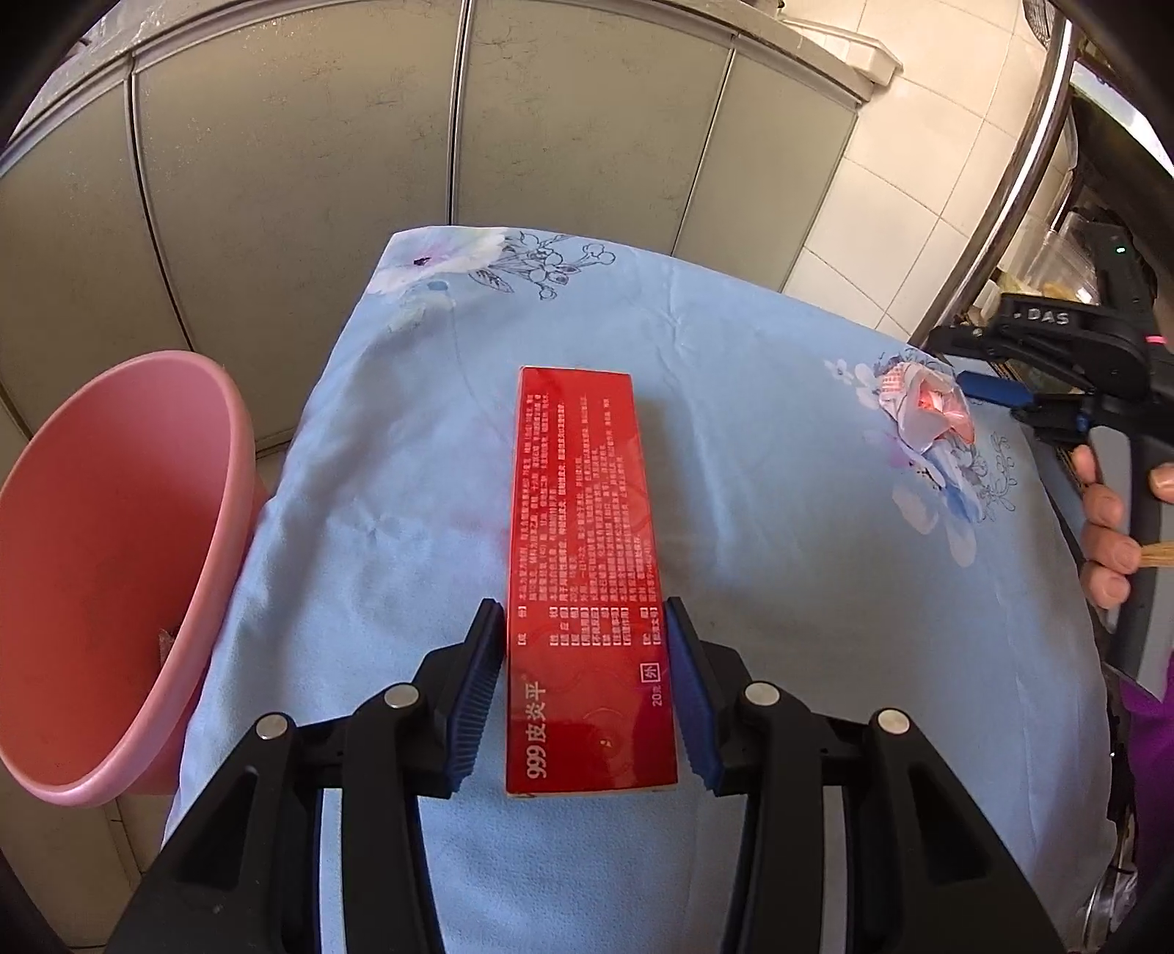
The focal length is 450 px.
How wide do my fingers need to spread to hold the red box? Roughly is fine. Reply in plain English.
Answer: The real-world width of the red box is close to 4 cm.
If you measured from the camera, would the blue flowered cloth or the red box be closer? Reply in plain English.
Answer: Measured from the camera, the closer of the blue flowered cloth and the red box is the red box.
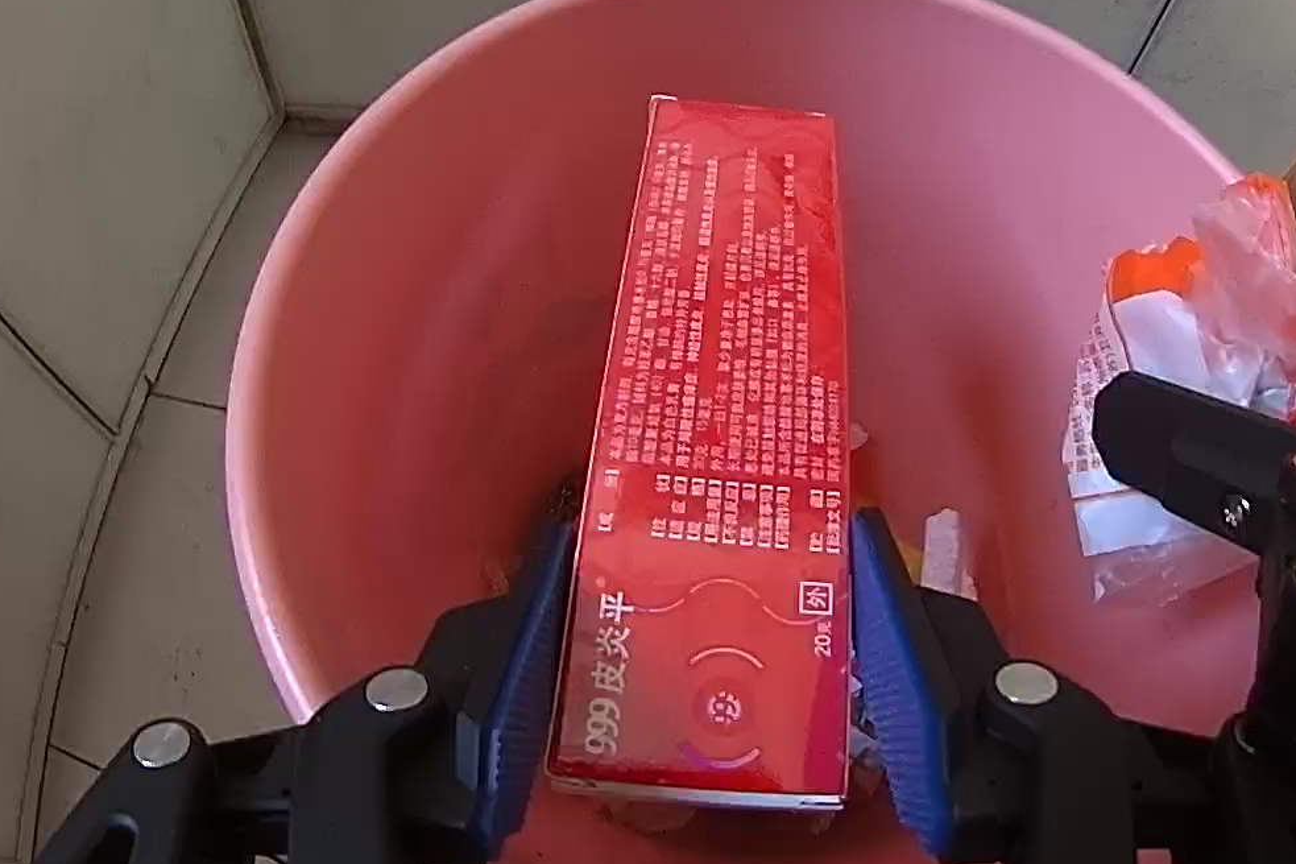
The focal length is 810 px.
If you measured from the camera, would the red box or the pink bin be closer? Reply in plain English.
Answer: Measured from the camera, the closer of the red box and the pink bin is the red box.
